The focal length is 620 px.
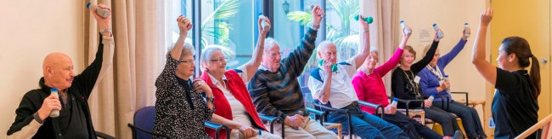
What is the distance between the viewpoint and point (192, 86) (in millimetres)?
3654

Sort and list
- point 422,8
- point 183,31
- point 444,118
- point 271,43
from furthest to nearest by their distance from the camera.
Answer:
point 422,8, point 444,118, point 271,43, point 183,31

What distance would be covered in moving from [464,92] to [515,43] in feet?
10.9

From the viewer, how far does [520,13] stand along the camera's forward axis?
23.8 feet

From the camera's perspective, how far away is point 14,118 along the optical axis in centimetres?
293

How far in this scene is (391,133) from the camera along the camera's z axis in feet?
15.8

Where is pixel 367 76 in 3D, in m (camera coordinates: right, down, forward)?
(0.77, 0.06, 5.25)

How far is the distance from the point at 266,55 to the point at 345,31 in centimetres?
214

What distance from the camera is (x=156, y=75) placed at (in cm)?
405

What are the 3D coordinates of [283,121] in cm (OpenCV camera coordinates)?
(5, 35, 414)

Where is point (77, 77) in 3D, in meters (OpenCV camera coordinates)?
(-1.01, 0.04, 3.16)

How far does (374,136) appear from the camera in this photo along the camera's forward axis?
15.4ft

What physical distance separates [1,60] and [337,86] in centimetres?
274

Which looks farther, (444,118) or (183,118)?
(444,118)

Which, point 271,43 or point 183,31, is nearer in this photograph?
point 183,31

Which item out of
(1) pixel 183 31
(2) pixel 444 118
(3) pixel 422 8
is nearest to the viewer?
(1) pixel 183 31

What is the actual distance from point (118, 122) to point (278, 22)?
2.84 meters

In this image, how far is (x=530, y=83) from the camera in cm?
321

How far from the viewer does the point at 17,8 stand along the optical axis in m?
2.90

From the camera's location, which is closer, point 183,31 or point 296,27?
point 183,31

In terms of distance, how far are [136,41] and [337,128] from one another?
1.70 m

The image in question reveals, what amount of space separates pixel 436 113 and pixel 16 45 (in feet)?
12.4

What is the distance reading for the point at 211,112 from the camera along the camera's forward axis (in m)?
3.69
